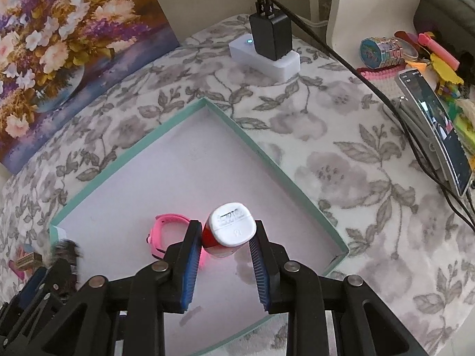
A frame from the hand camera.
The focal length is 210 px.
Held up as a printed transparency and seen from its printed side, which side of the flower painting would the pink wristband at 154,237 be on, left or right?
A. right
B. left
A
If a bug swapped left and right in a detector, which object would it wrongly call the right one, the white cap at 231,222 or the flower painting?
A. the flower painting
B. the white cap
A
Should a gripper that must stay clear of the black adapter avoid moving right from the pink wristband, as seen by the camera?
A. yes
B. no
A
Would the flower painting need a longer hook than the white cap at 231,222 to pull it in to the camera?
A. no
B. yes
B
Would the pink wristband need a longer hook than the white cap at 231,222 to pull it in to the camera?
A. no
B. yes
B
